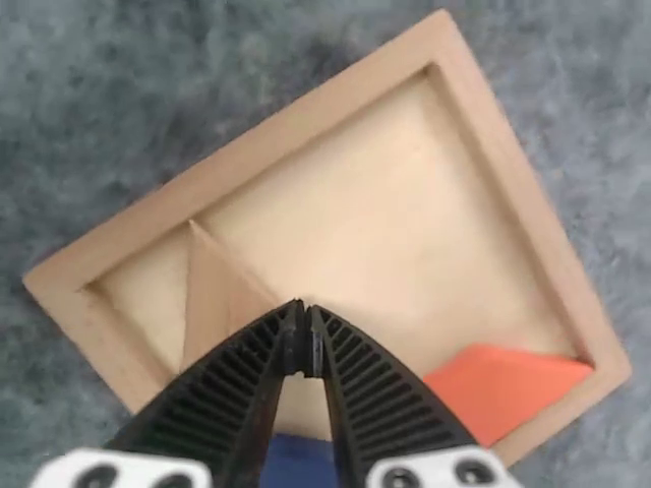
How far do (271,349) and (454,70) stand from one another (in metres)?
0.084

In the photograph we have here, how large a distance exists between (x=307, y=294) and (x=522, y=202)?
0.214ft

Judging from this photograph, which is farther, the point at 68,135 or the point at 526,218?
the point at 526,218

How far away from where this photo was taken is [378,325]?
0.432 ft

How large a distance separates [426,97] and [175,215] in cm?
7.3

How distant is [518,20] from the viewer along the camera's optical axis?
0.127m

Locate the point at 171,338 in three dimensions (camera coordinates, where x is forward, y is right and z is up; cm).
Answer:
(12.2, -4.3, -2.5)

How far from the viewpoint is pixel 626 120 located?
0.450 ft

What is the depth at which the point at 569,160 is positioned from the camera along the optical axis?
0.442 feet

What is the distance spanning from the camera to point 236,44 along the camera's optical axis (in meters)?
0.114

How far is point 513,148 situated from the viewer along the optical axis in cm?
12.6

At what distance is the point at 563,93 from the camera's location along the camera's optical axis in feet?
0.433

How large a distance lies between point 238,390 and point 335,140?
0.218 feet

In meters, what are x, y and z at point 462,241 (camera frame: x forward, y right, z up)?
(0.132, 0.037, 0.001)

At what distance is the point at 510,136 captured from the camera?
0.125 m

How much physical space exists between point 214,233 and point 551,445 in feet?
0.409

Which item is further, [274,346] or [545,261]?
[545,261]

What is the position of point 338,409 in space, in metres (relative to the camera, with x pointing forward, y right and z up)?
(0.092, 0.001, -0.033)

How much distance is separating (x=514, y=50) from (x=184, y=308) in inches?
4.49

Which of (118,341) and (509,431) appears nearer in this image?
(118,341)

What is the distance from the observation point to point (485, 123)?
0.123 metres
